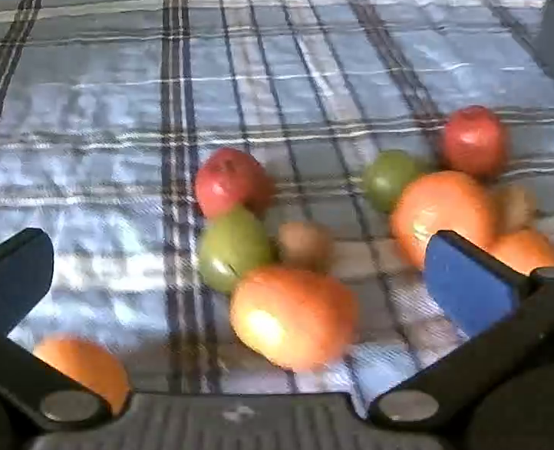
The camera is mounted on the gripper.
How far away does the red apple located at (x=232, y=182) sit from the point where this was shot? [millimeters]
Close to 217 mm.
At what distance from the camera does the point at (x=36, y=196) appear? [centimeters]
Looks like 23.7 cm.
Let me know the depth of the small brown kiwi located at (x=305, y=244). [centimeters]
20.4 cm.
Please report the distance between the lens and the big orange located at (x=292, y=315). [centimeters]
The depth is 17.1 cm.
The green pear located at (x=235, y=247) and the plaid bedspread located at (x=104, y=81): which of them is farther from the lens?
The plaid bedspread is farther.
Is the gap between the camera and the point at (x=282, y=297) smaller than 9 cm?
No
